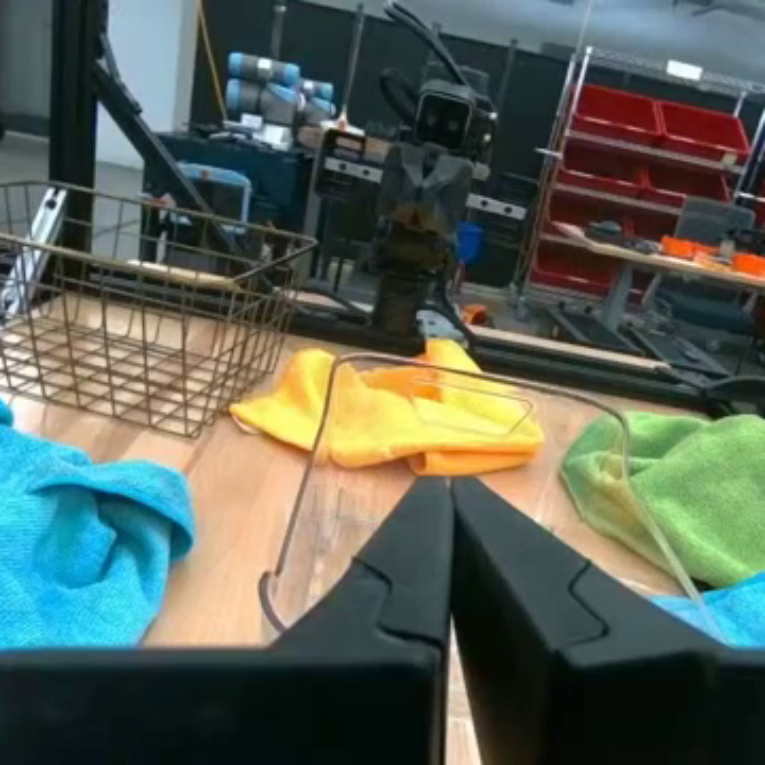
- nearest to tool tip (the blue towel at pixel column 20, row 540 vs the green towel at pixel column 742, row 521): the blue towel
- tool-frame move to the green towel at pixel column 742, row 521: 22.2 cm to the right, 18.5 cm down, 29.3 cm forward
